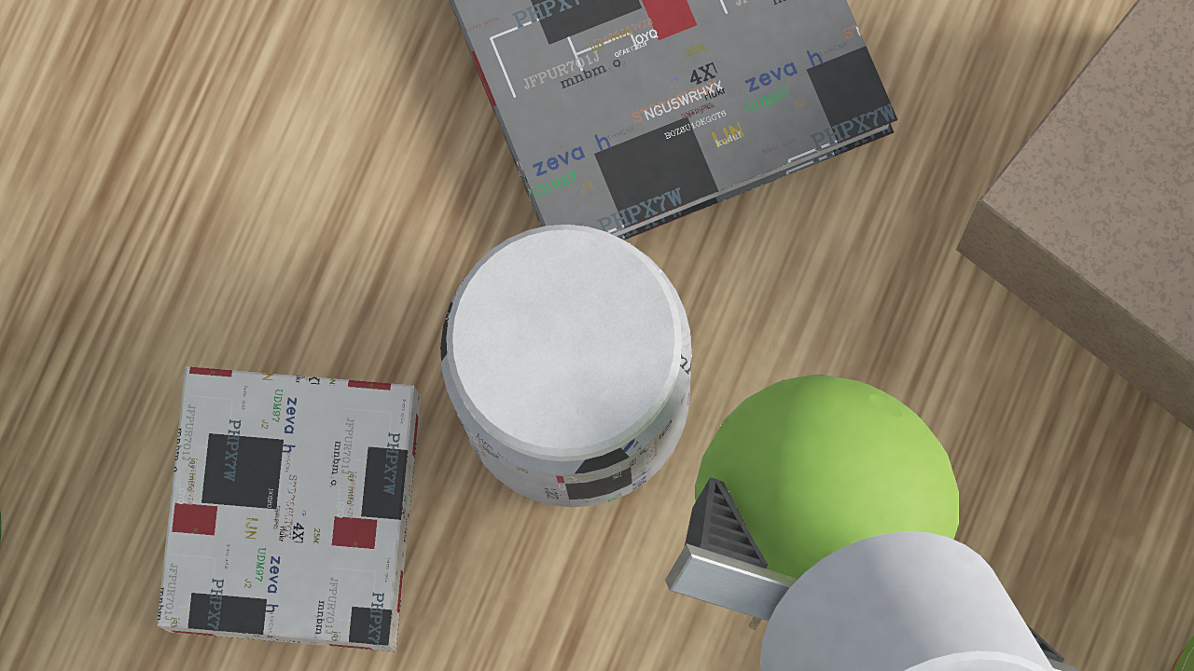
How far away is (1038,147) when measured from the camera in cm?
97.2

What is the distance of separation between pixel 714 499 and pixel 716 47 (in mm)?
210

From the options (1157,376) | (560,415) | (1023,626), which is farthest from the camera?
(1157,376)

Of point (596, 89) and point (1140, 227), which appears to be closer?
point (1140, 227)

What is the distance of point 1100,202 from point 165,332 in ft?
1.01

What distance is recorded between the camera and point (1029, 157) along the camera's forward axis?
97.2 cm

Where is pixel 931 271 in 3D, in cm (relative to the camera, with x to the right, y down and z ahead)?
(11.0, -2.1, 104.6)

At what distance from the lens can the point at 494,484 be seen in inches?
40.83

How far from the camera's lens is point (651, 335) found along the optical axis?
0.93 m

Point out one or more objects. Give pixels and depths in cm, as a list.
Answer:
- box (289, 509): 100.8 cm

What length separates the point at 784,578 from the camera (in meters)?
0.86

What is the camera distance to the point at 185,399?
3.328 feet

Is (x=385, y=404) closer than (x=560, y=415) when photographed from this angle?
No

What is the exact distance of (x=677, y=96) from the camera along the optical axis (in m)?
1.04

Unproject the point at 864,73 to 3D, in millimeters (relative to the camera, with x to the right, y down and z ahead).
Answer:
(87, -85, 1038)

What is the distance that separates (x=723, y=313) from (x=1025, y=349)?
0.10 m

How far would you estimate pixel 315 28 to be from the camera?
1.06 meters

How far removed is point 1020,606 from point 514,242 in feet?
0.71
